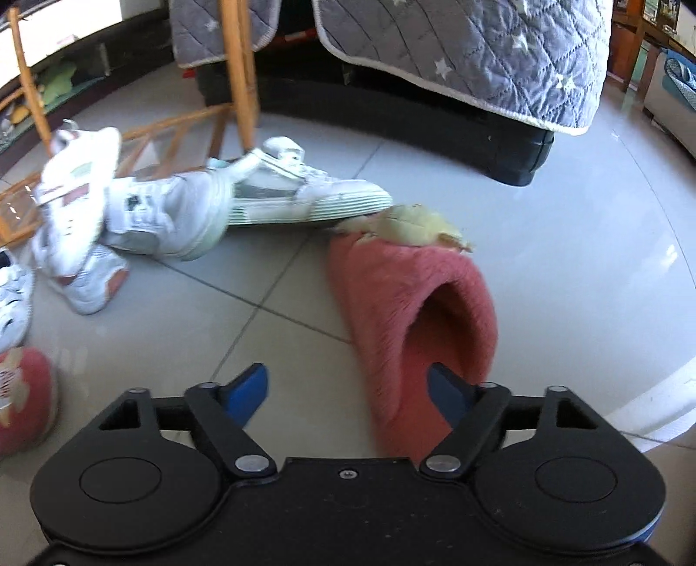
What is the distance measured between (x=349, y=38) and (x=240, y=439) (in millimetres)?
470

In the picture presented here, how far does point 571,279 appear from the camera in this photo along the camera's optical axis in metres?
0.304

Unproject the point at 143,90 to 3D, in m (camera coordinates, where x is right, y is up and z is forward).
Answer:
(-0.703, 0.682, 0.786)

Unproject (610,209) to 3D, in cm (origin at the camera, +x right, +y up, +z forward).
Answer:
(42.8, 13.4, 39.7)

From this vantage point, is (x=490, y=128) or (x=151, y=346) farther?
(x=490, y=128)

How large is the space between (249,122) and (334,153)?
0.561ft

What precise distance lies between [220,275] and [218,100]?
18.87 inches

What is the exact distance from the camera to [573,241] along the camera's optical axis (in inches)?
13.47

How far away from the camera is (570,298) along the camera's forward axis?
28.9 cm

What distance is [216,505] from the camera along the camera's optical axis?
4.4cm

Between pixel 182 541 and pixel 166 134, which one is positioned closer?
pixel 182 541

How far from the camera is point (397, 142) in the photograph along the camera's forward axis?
1.497 ft

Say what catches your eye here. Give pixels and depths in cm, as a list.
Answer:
- matching red slipper [409, 305]: 18.1 cm
- grey quilt [457, 57]: 27.0 cm

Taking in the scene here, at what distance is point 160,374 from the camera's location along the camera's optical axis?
23.5cm

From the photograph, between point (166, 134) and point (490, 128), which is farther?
point (166, 134)

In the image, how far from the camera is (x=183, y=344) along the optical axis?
0.253 m

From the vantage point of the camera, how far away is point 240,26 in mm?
212

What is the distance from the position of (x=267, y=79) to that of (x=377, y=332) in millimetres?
479
